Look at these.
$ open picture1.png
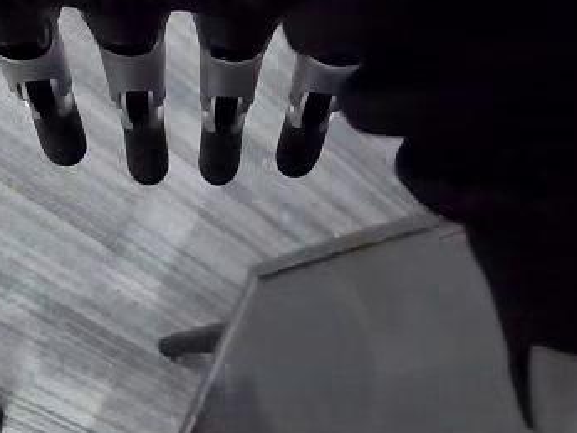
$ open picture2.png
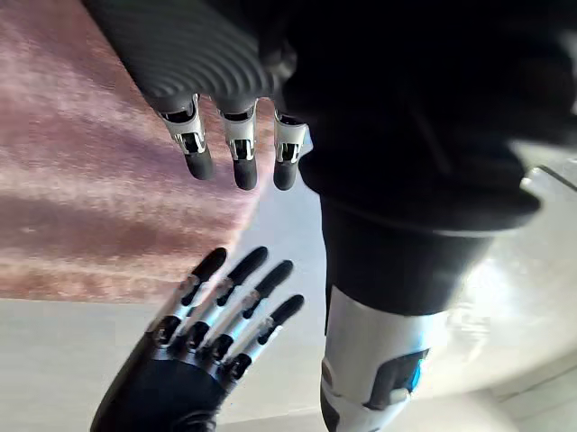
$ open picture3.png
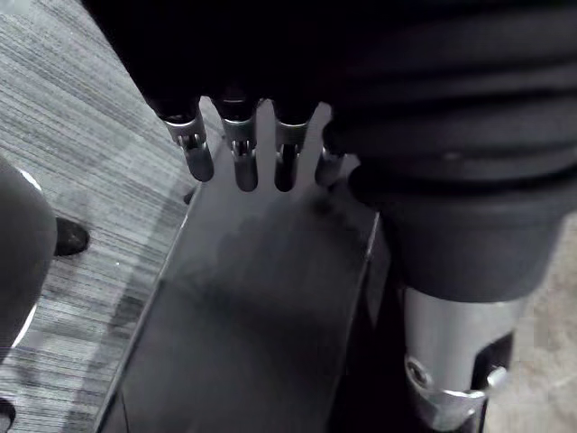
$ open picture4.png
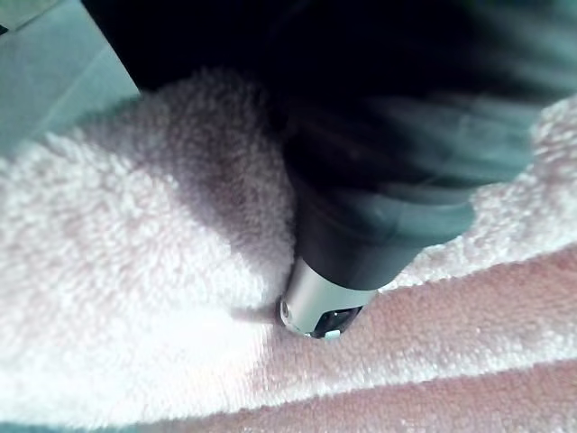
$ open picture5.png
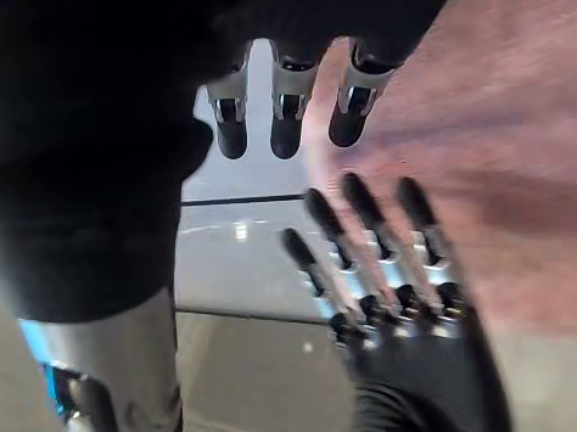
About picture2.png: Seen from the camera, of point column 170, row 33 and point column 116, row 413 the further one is point column 116, row 413.
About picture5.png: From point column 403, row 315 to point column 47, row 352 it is 20.7 cm.
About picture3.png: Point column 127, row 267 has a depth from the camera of 57.7 cm.
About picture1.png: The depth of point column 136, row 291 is 65.9 cm.
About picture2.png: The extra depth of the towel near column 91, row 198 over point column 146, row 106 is 3.4 cm.
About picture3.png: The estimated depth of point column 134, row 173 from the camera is 58.9 cm.
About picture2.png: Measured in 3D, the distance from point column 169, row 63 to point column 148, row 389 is 17.3 cm.
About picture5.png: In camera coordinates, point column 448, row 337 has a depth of 21.6 cm.
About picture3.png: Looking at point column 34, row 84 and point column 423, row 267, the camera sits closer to point column 423, row 267.
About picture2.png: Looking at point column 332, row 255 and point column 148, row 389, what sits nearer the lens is point column 332, row 255.
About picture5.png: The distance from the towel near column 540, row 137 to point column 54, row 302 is 23.9 cm.
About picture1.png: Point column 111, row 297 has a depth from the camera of 63.9 cm.
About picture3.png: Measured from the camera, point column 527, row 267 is 6.7 cm away.
